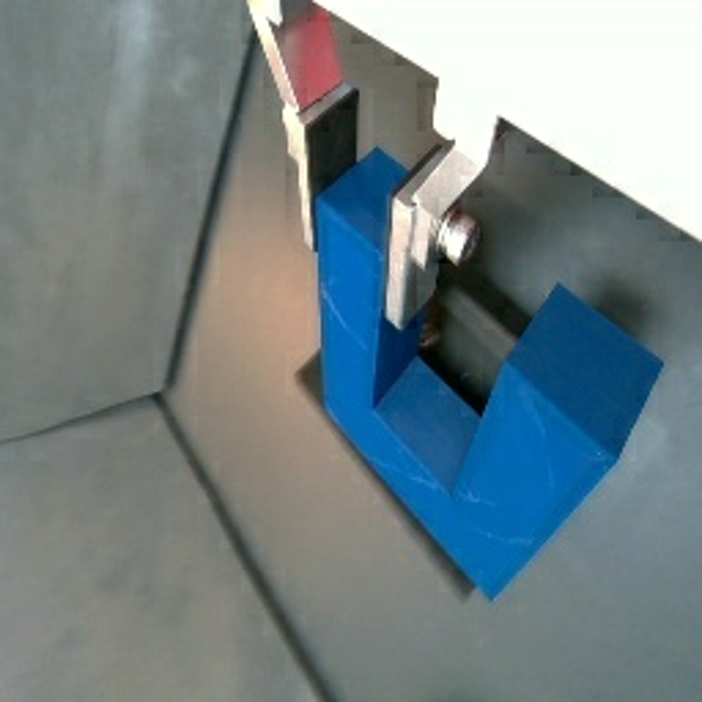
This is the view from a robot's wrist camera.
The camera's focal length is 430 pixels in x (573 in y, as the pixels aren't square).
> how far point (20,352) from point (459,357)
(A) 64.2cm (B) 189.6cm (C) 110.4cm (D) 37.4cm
D
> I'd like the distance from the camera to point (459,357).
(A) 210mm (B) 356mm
A
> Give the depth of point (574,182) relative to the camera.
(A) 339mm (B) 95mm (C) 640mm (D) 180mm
D
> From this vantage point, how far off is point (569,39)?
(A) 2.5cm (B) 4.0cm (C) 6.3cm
C
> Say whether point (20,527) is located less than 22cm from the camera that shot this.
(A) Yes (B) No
B
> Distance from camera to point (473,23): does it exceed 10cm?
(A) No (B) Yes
A
